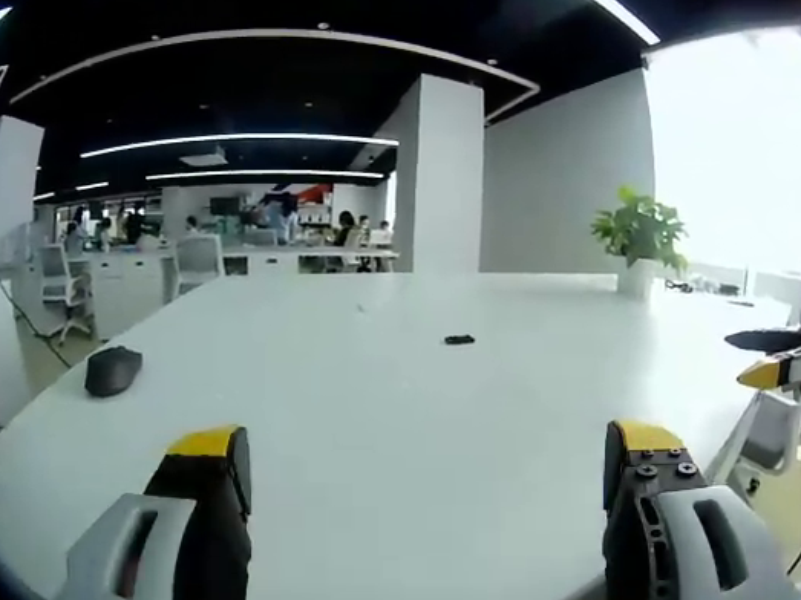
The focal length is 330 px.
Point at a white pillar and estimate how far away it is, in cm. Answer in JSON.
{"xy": [438, 120], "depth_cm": 305.0}
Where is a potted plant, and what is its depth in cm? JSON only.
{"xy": [639, 231], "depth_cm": 86.6}
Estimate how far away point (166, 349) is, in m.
0.307
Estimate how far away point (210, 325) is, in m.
0.415
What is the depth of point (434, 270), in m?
3.283
